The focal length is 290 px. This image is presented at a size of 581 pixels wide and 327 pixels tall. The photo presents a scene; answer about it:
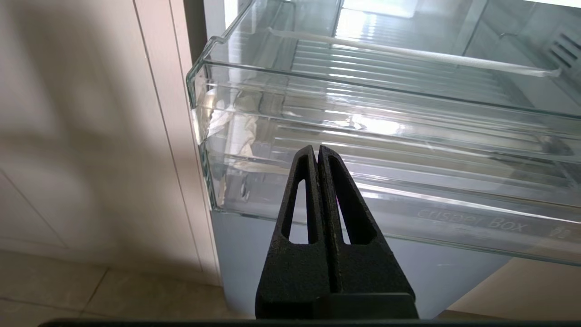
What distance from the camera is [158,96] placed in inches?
20.06

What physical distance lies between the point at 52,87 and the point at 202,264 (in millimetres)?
644

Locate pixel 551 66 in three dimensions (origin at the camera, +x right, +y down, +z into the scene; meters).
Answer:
(0.408, -0.153, 0.456)

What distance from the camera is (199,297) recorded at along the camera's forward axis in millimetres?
1018

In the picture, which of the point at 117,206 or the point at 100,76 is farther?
the point at 117,206

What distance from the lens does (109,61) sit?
1.544 ft

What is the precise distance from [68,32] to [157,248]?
658 mm

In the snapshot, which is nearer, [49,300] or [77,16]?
[77,16]

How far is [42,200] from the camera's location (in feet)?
2.578

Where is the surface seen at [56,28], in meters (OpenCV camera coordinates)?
(-0.357, -0.206, 0.441)

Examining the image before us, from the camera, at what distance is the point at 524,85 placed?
454 millimetres

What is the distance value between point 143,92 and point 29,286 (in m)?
0.965

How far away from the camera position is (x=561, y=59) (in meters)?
0.448

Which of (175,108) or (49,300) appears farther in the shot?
(49,300)

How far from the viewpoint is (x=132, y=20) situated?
422mm

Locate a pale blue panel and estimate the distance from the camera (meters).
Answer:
(254, 254), 0.686 meters

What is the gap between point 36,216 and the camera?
851mm

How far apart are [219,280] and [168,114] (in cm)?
69.2
